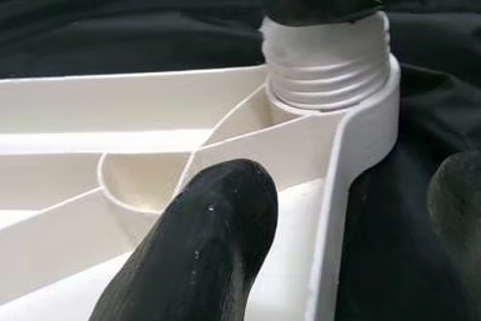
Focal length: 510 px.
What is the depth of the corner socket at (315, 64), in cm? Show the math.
Actual span ≈ 4.4 cm
Opposite edges: (266, 67), (389, 60)
Apparent span = √((389 - 266)² + (67 - 60)²) = 123 px
Depth = focal length · actual span / apparent span = 510 · 4.4 / 123 = 18.2 cm
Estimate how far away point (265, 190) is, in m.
0.10
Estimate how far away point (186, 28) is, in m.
0.31
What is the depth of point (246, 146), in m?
0.18
